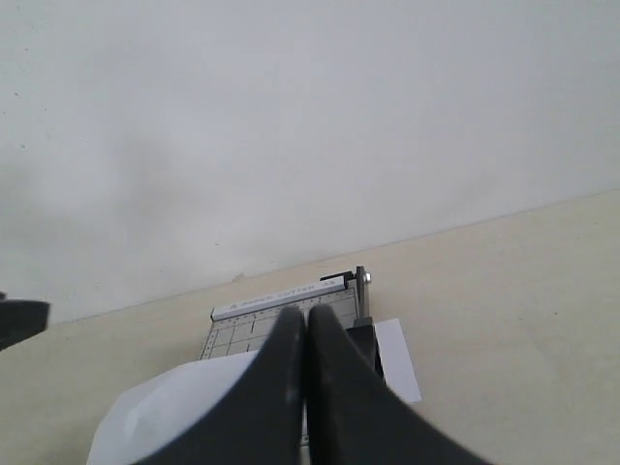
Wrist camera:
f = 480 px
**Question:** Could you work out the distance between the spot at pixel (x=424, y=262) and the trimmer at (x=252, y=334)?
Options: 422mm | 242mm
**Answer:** 242mm

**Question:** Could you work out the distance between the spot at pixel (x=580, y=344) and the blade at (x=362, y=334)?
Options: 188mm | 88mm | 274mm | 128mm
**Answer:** 188mm

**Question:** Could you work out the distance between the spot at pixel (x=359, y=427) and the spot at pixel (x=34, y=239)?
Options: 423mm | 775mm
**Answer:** 775mm

